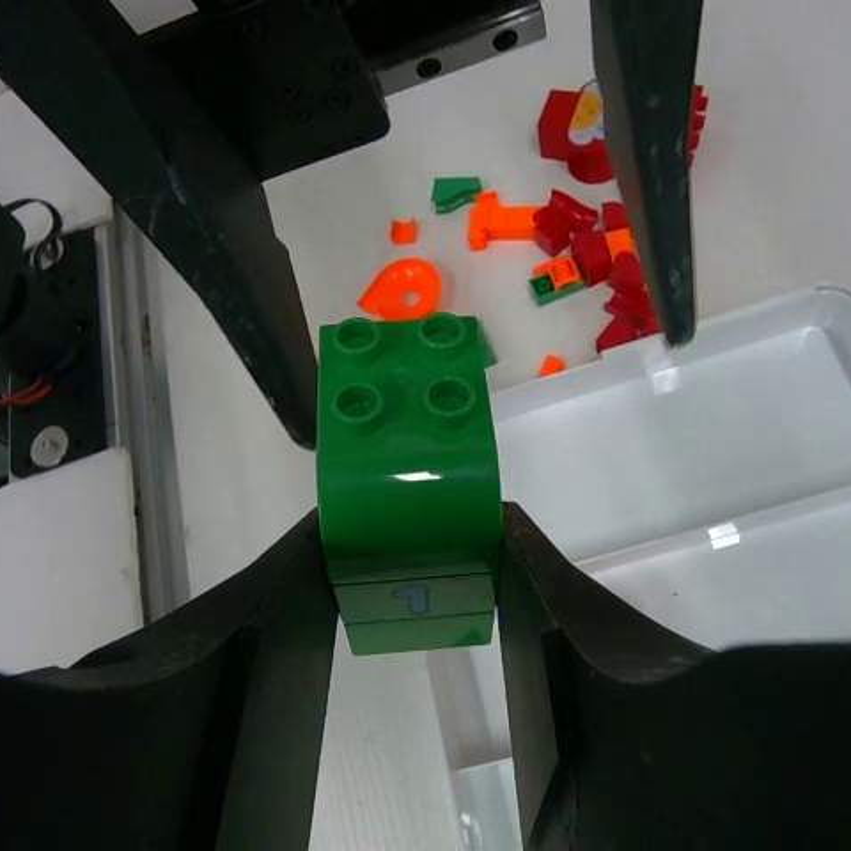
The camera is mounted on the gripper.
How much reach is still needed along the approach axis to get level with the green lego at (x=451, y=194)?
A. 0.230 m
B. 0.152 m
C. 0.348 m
C.
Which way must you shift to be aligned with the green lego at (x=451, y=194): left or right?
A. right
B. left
A.
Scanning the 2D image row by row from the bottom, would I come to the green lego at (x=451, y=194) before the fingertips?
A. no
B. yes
A.
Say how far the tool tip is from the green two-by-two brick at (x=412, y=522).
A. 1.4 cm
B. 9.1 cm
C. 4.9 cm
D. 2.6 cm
D.
